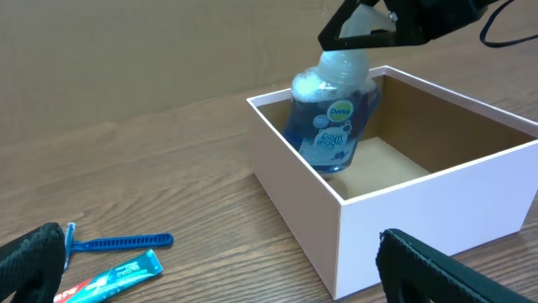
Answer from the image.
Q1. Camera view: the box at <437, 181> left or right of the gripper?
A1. right

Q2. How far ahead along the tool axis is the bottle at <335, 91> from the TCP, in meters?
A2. 0.198 m

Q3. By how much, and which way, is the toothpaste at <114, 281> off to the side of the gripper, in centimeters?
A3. left: 9.5 cm

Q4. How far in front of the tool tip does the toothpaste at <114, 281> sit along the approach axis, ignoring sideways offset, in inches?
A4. 4.7 in

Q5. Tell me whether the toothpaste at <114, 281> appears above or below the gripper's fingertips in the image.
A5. below

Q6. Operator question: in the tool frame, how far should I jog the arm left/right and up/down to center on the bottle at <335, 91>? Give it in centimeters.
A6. right: 9.9 cm / down: 2.5 cm

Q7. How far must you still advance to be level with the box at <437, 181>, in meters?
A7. 0.101 m

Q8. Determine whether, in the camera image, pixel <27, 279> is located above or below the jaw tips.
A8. below

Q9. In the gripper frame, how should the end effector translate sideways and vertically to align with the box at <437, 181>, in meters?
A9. right: 0.141 m / down: 0.052 m

